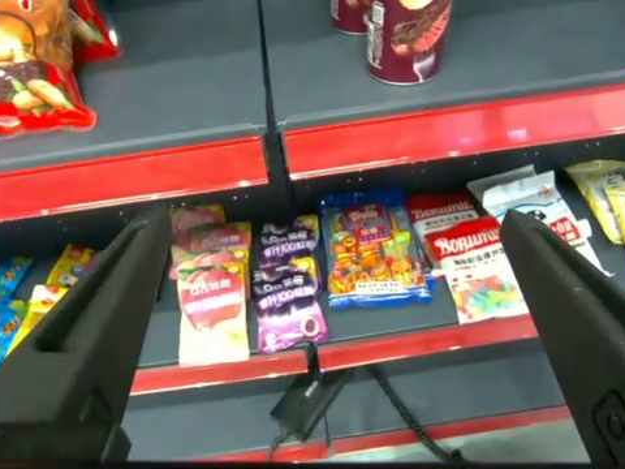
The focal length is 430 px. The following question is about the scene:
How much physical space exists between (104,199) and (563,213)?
27.98 inches

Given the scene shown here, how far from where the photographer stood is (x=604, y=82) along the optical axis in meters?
0.345

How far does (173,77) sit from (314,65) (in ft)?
0.461

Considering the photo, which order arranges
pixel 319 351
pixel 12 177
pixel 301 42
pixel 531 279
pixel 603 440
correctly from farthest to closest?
pixel 319 351, pixel 301 42, pixel 12 177, pixel 531 279, pixel 603 440

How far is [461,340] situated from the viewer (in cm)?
67.7

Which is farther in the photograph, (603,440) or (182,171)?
(182,171)

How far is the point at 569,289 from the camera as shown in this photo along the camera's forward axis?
0.317ft

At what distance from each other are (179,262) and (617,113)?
661 millimetres

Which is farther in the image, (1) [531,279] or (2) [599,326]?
(1) [531,279]

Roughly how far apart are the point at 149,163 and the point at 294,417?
75.8 centimetres

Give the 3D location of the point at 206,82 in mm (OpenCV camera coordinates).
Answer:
(-101, -145, 404)

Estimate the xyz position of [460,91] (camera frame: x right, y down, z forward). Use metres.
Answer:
(0.122, -0.117, 0.350)

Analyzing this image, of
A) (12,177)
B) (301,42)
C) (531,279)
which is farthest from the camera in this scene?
(301,42)

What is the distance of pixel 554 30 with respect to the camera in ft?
1.328

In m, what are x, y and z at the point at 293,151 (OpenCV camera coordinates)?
(-0.015, -0.067, 0.348)

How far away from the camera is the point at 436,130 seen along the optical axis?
34.8 centimetres

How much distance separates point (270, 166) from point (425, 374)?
2.721 feet

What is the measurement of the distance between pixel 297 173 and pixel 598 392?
0.947 ft

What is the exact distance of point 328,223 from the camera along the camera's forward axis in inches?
30.06

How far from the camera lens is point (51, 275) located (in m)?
0.808

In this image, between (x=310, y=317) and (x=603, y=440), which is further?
(x=310, y=317)

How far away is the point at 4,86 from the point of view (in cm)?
36.1

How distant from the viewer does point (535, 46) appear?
38.7 cm
